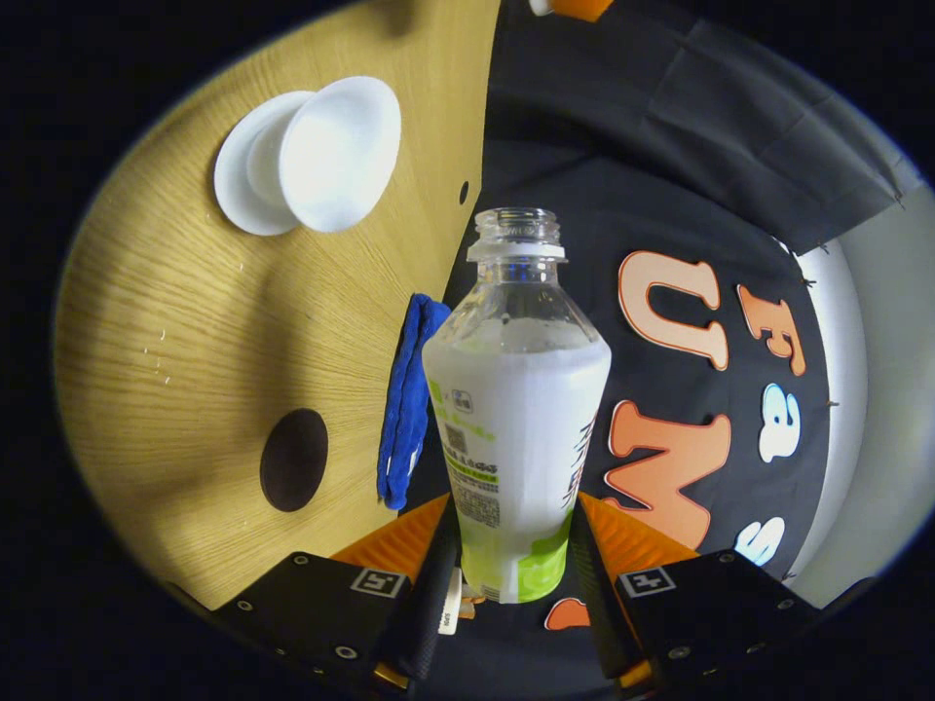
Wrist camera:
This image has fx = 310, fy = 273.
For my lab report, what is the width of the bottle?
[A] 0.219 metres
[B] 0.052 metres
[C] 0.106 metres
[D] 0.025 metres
[B] 0.052 metres
